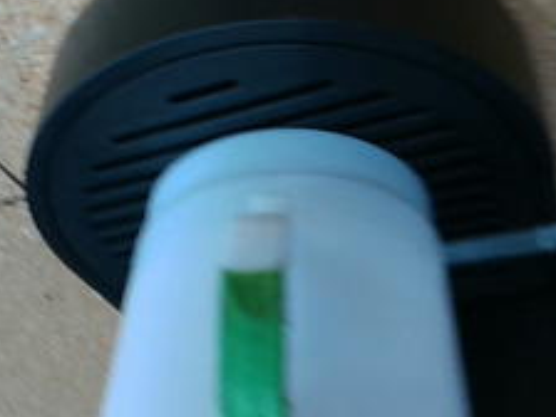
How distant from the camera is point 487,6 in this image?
0.151 meters

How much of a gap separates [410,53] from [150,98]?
0.049 m

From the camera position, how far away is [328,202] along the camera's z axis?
0.140 metres

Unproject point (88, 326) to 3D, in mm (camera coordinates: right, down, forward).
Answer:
(-72, 45, 286)

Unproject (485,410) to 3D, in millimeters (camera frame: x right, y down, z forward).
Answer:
(50, 49, 187)

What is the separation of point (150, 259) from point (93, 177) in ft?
0.097

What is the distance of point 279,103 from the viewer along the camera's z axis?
145mm

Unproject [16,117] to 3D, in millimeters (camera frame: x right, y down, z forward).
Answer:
(-67, -23, 192)

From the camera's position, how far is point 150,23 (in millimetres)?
137

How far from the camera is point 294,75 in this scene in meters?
0.139

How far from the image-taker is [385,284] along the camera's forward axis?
0.134 meters

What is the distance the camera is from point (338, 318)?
0.124m

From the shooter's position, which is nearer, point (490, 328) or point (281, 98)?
point (281, 98)

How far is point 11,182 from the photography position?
0.214 meters

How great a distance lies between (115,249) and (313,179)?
0.066 m

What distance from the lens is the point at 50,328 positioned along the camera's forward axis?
28.8 centimetres

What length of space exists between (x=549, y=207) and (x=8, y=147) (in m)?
0.136

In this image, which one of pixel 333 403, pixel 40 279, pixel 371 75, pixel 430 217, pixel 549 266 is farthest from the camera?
pixel 40 279

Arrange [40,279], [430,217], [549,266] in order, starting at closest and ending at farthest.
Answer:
[430,217], [549,266], [40,279]

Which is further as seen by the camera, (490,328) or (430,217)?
(490,328)

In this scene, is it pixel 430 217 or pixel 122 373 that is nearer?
pixel 122 373

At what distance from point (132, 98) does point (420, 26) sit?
0.178ft

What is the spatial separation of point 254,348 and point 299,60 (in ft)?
0.211
